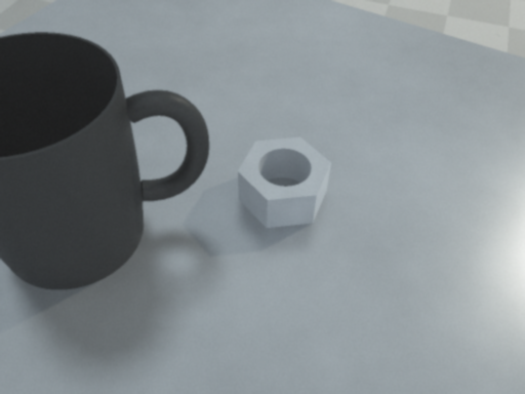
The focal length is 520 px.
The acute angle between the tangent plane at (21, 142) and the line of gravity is 3°.
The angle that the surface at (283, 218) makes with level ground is 90°.
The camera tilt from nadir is 41°.
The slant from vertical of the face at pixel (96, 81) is 1°.
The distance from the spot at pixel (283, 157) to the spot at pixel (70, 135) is 10.1cm.
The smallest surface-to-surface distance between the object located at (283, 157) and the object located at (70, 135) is 1.8cm.
